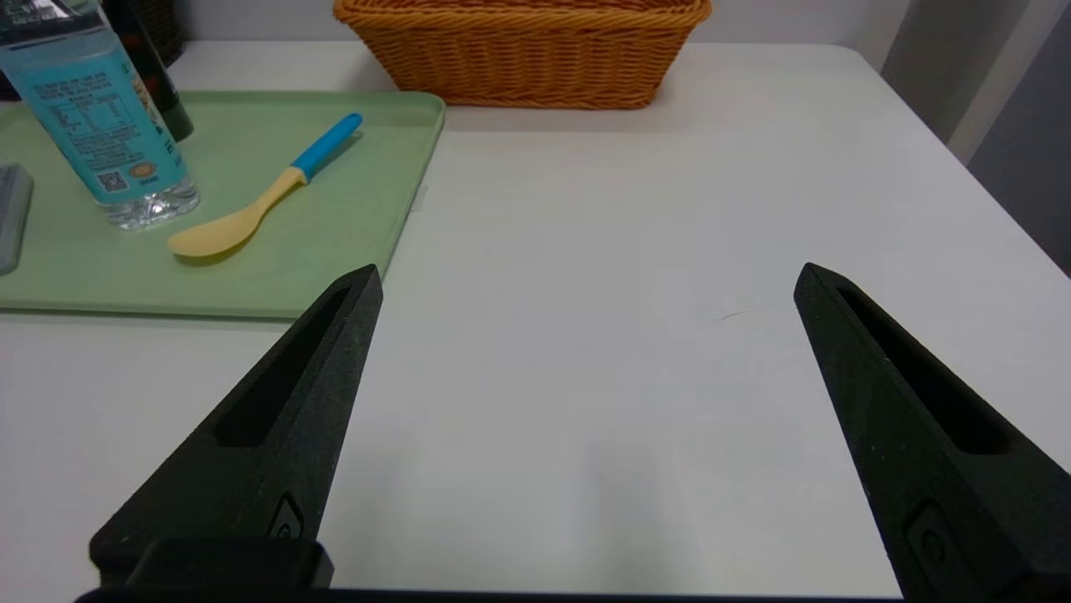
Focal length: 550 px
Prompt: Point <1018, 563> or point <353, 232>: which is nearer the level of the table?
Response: It's point <353, 232>.

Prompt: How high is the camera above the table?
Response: The camera is at 21.5 cm.

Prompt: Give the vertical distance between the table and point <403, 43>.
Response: Its height is 6.1 cm.

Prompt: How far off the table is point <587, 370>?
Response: It's 0.0 cm up.

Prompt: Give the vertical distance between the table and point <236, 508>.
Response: It's 15.4 cm up.

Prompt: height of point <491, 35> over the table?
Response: It's 7.0 cm up.

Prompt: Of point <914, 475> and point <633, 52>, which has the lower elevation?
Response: Point <633, 52> is lower.

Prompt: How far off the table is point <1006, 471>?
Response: It's 15.1 cm up.

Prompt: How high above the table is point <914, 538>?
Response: Its height is 13.7 cm.

